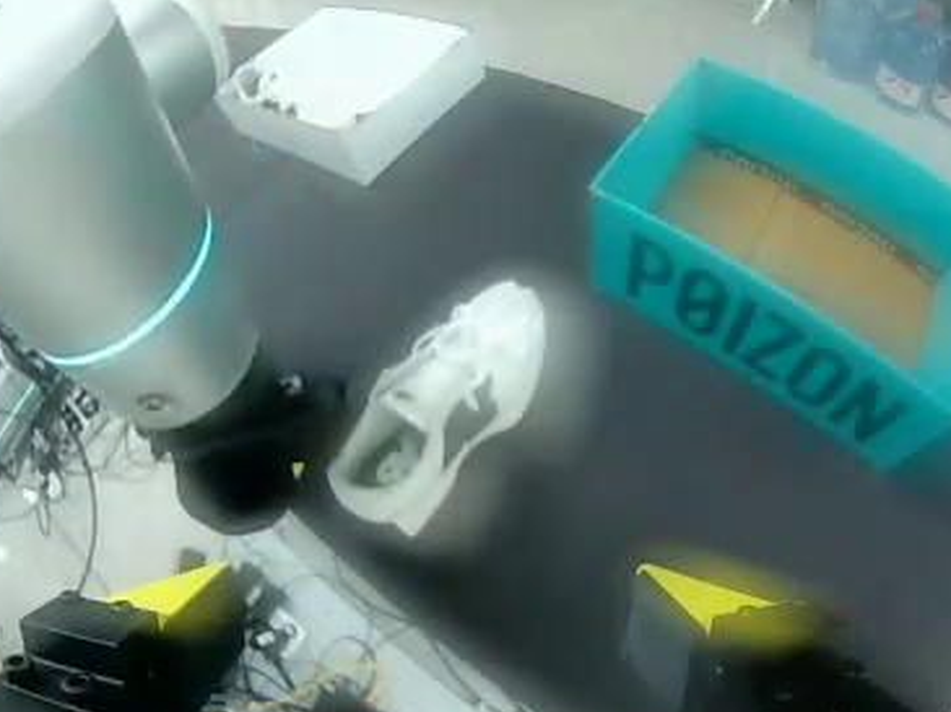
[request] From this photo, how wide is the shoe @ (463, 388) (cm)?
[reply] approximately 11cm
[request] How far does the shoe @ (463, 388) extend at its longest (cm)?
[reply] approximately 28cm
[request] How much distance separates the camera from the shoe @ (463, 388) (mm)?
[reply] approximately 508mm
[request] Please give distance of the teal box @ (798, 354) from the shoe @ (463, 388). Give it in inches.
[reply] approximately 13in
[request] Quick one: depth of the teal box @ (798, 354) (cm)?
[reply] approximately 42cm
